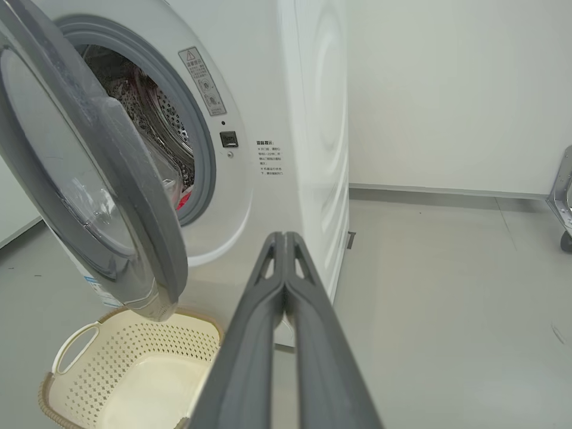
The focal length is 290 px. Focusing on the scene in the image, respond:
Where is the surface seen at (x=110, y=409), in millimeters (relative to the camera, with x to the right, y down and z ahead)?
(-314, 349, 504)

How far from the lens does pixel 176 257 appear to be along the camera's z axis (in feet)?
0.853

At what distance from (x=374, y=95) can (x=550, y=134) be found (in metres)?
0.422

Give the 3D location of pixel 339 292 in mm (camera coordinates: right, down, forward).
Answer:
(121, 179, 683)

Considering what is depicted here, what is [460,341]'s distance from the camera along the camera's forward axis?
557 mm

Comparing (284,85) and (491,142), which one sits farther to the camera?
(491,142)

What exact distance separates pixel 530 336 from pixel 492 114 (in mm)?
497

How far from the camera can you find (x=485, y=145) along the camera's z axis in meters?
0.768

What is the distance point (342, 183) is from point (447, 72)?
0.374m

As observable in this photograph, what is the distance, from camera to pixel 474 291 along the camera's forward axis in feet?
2.121

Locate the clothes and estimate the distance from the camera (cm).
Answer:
[182,199], 46.3 cm

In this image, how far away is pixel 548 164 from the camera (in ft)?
2.459

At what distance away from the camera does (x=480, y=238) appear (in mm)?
777

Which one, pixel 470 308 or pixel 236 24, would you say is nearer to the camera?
pixel 236 24

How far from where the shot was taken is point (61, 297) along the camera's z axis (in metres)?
0.761

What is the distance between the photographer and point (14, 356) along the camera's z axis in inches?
24.49

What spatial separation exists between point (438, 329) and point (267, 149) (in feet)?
1.639

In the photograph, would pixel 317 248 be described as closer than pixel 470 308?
Yes
